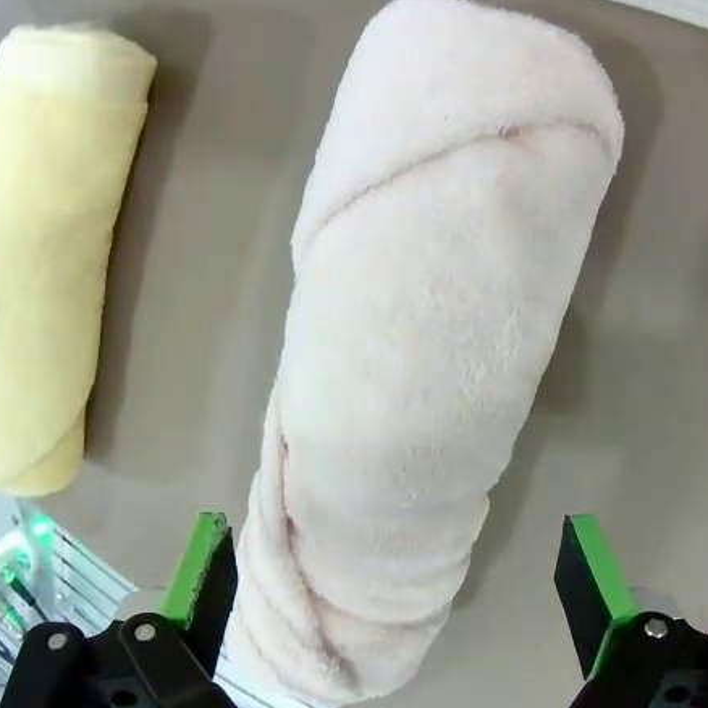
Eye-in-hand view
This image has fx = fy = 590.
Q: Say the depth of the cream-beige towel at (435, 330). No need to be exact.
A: Approximately 0.13 m.
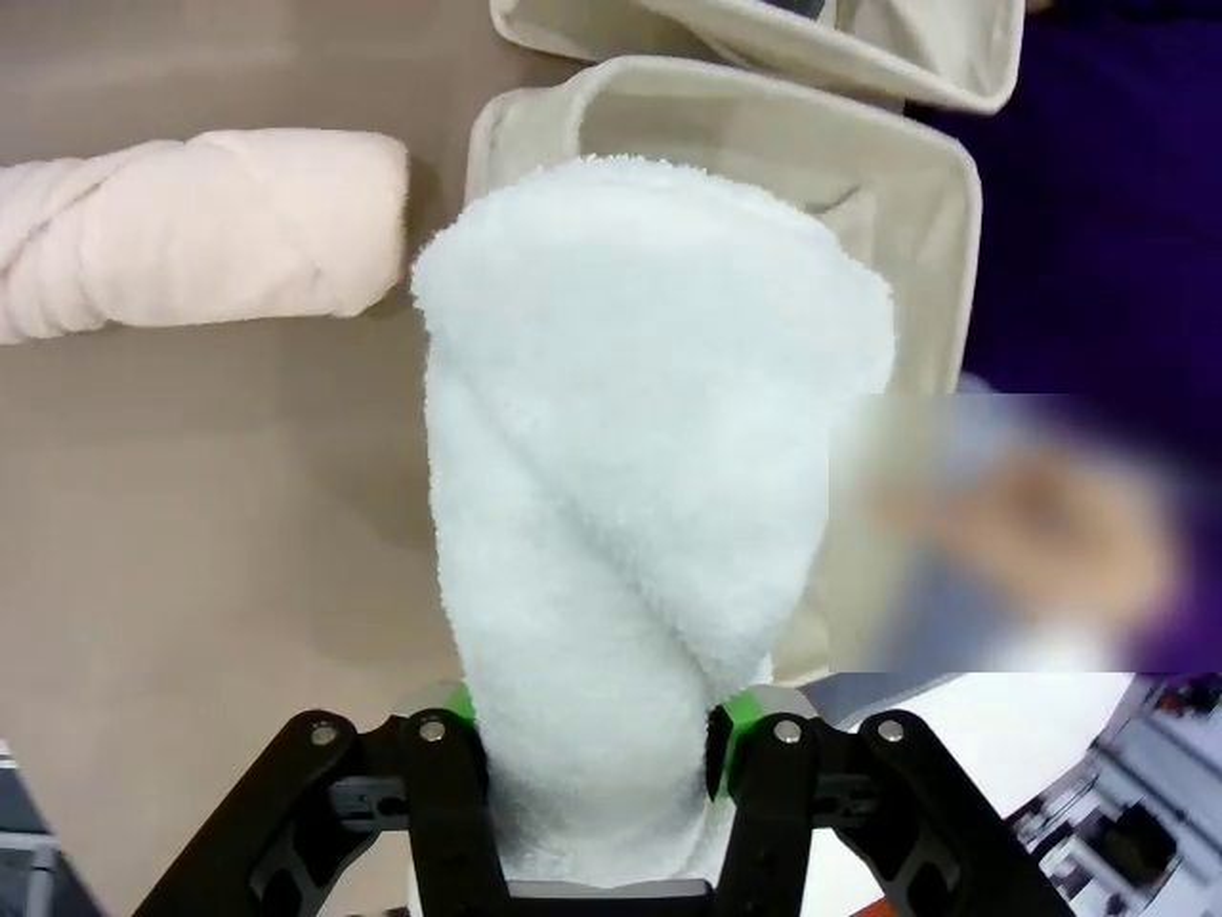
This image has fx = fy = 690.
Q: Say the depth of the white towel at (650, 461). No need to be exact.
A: Approximately 0.09 m.
